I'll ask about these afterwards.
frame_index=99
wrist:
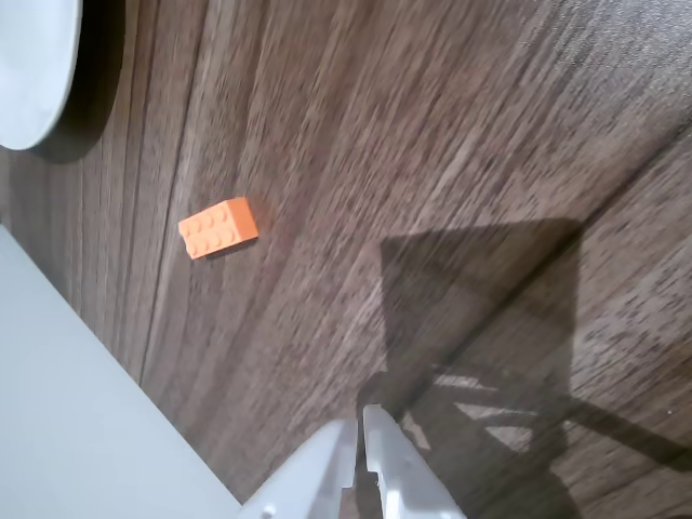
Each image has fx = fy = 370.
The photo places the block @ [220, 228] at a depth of fifteen centimetres.
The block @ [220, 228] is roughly two centimetres across.
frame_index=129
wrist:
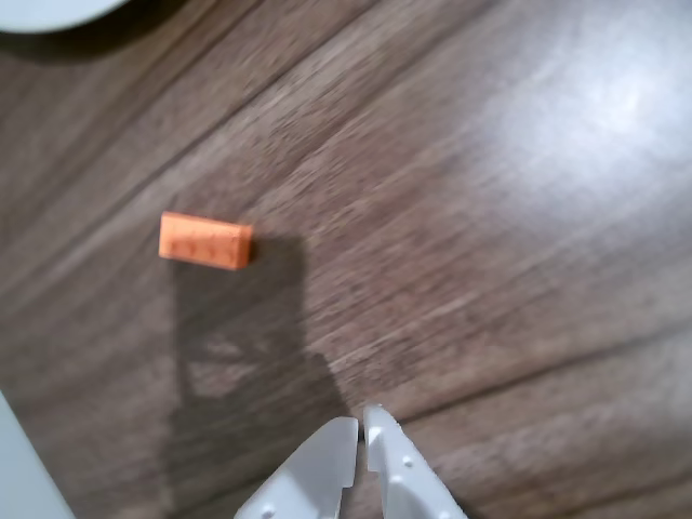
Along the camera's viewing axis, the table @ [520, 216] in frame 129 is thirteen centimetres out.
